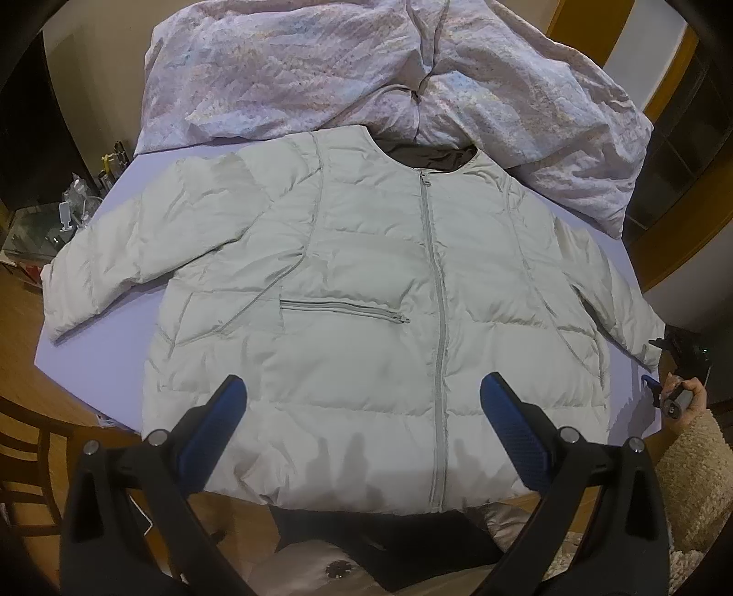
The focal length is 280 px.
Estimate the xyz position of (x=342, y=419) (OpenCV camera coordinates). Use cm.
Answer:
(-1.9, 10.1, 22.3)

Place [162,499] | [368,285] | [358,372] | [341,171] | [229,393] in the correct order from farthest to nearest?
[341,171] > [368,285] > [358,372] > [229,393] > [162,499]

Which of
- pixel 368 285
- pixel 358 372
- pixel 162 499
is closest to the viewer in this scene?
pixel 162 499

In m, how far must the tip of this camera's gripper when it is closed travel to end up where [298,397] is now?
0.123

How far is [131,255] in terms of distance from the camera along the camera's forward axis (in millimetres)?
272

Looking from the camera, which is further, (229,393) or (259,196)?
(259,196)

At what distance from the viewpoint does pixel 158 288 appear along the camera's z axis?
11.36 inches

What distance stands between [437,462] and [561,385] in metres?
0.180

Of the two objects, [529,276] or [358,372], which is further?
[529,276]

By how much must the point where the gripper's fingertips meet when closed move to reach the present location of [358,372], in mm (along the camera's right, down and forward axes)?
(-5, 29, 111)

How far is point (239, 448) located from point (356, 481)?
3.95 inches

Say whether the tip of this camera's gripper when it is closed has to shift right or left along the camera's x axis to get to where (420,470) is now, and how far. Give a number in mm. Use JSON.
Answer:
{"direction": "right", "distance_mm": 48}

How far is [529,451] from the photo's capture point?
6.7 centimetres

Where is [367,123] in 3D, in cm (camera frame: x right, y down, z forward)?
(0.4, -30.8, 42.4)

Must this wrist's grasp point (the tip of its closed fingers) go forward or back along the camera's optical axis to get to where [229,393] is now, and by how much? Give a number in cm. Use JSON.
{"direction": "back", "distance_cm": 3.7}

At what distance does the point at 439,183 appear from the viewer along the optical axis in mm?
404

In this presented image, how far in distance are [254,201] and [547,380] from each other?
416 millimetres

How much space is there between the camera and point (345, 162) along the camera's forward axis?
38.6cm

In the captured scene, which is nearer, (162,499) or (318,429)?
(162,499)

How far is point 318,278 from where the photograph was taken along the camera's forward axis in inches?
10.87

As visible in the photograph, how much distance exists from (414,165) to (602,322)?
40.8 cm

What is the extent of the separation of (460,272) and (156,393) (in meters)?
0.355

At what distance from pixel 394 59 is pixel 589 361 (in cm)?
55.8

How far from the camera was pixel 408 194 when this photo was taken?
373 mm

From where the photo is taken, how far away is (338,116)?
417mm

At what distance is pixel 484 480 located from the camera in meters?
0.195

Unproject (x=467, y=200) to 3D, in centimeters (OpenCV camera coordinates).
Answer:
(15.7, -15.2, 39.4)
